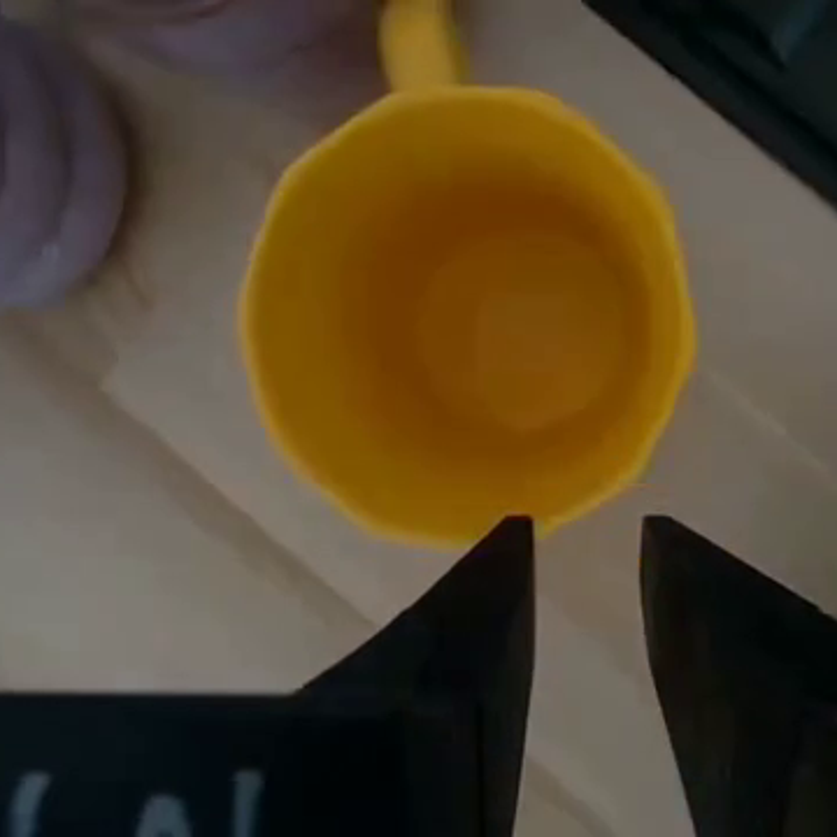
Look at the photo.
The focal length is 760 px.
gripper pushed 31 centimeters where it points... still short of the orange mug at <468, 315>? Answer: no
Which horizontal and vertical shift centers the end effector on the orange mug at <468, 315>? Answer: left by 3.0 centimeters and up by 0.8 centimeters
